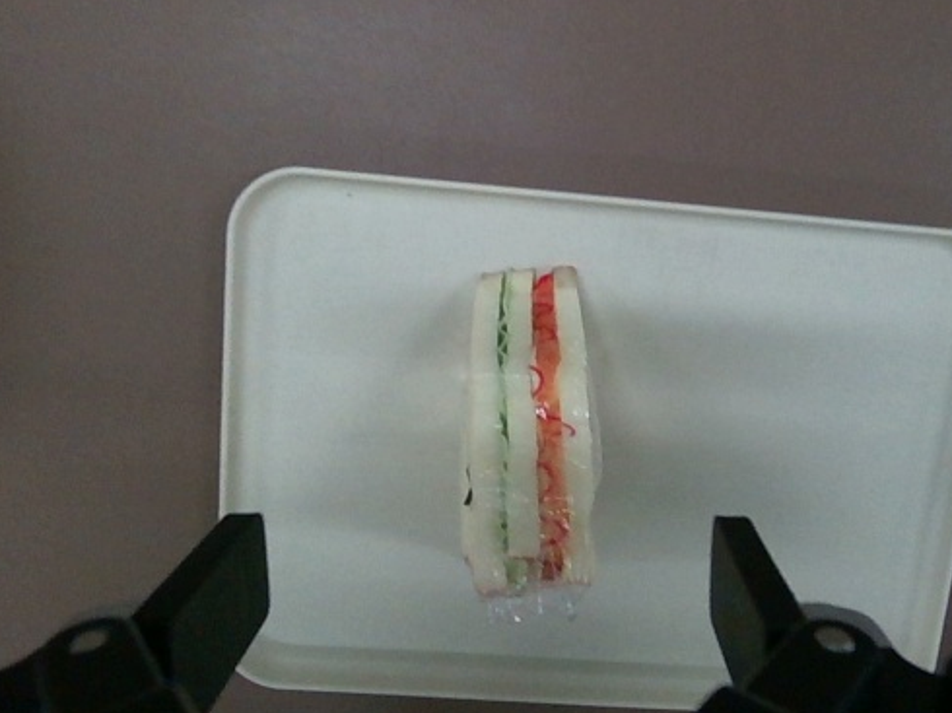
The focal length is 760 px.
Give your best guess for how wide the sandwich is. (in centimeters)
5.5 cm
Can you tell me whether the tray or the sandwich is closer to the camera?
the sandwich
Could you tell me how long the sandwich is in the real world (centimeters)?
14.4 cm
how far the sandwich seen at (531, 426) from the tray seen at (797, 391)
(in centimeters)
14.9 cm
